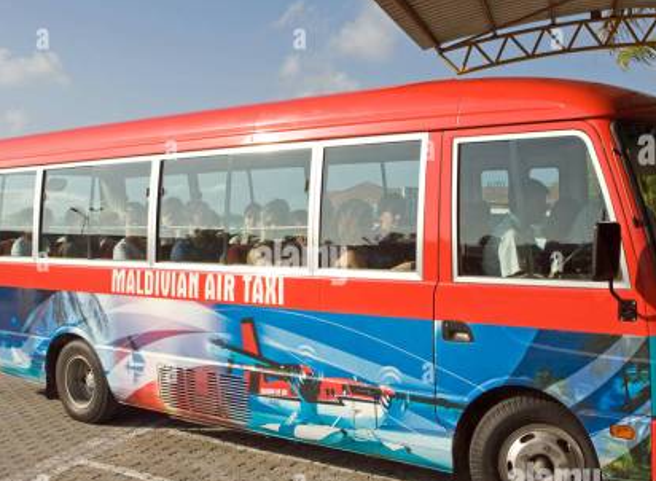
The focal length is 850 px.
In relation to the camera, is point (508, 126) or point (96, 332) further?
point (96, 332)

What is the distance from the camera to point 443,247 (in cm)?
575

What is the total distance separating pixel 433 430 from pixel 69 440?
3799mm

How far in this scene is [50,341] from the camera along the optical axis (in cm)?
861

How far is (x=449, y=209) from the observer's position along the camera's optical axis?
5.73 meters

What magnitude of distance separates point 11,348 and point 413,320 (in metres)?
5.21

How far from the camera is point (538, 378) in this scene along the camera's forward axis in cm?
525

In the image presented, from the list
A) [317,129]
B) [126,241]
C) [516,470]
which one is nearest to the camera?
[516,470]

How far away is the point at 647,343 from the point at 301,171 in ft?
9.41

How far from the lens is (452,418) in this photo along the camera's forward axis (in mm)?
5626

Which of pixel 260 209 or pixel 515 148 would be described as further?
pixel 260 209

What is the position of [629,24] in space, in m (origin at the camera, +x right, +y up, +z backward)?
(4.32, 3.08, -12.58)

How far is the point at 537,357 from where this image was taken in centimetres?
526

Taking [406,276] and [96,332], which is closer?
[406,276]

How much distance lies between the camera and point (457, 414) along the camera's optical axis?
5601 millimetres

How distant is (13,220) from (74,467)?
11.0 ft

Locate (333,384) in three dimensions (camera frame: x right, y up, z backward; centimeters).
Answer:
(4, -107, -626)

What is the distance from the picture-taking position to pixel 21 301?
8.94 metres

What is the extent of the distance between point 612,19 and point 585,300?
8193mm

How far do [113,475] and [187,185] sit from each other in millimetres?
2535

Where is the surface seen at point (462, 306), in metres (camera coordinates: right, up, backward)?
(0.89, -0.44, -5.62)

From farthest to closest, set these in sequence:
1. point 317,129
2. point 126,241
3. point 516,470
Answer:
point 126,241
point 317,129
point 516,470

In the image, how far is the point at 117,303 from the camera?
7.94 m
